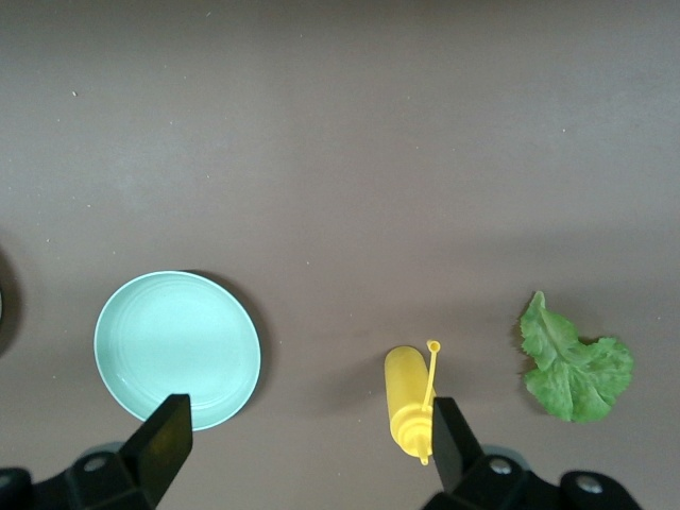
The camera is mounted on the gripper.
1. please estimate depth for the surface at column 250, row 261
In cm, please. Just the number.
48.0
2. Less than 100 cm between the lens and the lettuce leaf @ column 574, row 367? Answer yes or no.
yes
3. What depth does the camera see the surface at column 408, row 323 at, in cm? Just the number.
48.3
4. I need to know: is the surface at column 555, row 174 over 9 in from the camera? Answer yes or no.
yes
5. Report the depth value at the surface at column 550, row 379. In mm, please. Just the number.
469
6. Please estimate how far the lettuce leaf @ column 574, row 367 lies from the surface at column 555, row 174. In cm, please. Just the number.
22.0
